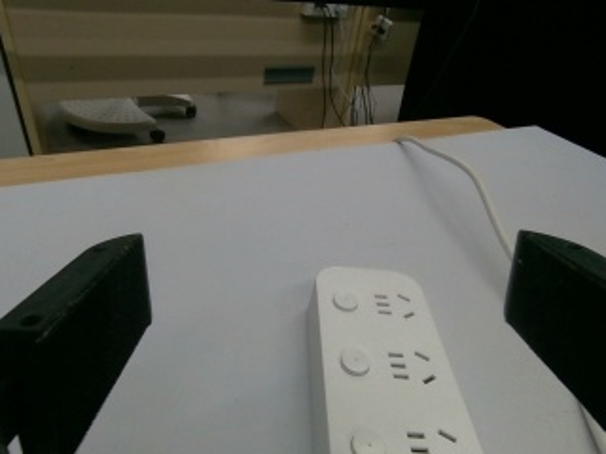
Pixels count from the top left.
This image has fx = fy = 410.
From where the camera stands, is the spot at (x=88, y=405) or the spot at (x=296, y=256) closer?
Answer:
the spot at (x=88, y=405)
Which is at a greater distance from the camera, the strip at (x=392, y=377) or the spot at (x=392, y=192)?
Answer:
the spot at (x=392, y=192)
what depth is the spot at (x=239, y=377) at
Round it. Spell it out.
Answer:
twenty-three centimetres
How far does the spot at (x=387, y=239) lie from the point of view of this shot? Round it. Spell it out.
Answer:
thirty-five centimetres
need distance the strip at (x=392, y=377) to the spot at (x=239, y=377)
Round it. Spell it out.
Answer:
eight centimetres
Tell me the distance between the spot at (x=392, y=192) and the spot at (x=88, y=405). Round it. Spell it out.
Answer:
thirty-eight centimetres
